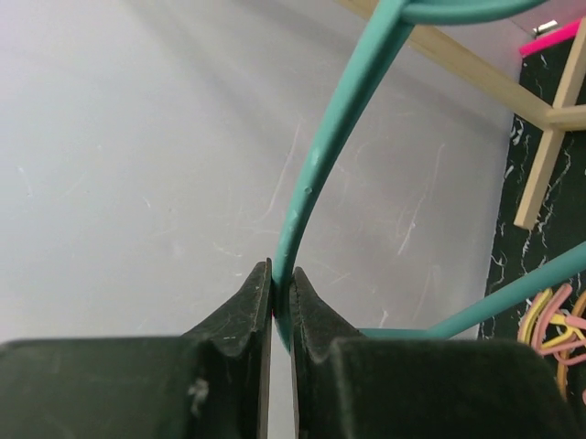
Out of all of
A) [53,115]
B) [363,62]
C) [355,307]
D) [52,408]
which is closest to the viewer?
[52,408]

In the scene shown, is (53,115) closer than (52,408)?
No

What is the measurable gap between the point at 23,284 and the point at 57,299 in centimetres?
2.8

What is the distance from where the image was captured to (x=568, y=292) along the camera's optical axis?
37.2 centimetres

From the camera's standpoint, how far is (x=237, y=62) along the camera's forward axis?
0.356 metres

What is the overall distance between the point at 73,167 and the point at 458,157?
459 mm

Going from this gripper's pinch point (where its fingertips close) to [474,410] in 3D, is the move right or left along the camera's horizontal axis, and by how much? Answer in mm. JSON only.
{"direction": "right", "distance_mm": 18}

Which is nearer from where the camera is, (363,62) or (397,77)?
(363,62)

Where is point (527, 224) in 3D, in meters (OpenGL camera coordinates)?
(0.306, -0.003, -0.449)

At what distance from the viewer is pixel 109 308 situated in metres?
0.325

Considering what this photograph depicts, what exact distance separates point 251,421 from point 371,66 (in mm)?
76

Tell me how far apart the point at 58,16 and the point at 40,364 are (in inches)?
14.24

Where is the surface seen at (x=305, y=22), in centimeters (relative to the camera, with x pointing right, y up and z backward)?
(2.0, 21.4, -38.2)

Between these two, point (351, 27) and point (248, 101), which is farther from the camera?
point (351, 27)

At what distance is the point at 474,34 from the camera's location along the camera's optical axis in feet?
1.603

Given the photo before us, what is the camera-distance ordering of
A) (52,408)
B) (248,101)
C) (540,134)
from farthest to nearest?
1. (540,134)
2. (248,101)
3. (52,408)

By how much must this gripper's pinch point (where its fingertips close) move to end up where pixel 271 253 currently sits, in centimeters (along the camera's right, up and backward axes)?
(-1.4, -1.5, -23.6)

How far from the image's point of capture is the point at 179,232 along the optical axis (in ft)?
1.134

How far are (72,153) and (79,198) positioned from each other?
1.52 inches

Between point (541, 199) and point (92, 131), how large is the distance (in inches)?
20.25

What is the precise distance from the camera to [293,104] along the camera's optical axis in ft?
1.258

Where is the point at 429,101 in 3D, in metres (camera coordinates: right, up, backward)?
(0.186, 0.156, -0.461)

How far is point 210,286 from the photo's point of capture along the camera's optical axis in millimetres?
361

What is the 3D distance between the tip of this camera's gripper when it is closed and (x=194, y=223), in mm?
220

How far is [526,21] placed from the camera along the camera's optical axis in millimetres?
514

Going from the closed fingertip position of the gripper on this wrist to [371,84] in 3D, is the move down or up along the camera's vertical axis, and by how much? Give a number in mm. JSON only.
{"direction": "up", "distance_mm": 51}

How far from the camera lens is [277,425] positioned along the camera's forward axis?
0.092 meters
